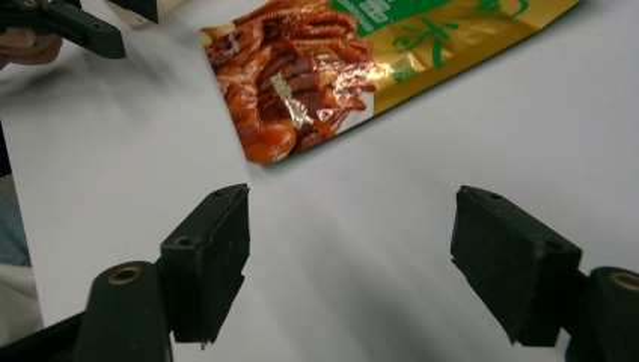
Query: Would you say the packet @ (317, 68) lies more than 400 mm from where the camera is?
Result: No
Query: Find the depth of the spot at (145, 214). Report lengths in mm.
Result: 186 mm
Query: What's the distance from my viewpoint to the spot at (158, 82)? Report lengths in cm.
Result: 25.9 cm
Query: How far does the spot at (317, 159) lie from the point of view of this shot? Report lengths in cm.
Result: 17.6 cm
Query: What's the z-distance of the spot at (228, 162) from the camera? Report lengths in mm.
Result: 192 mm
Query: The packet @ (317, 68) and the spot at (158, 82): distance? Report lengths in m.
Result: 0.140 m
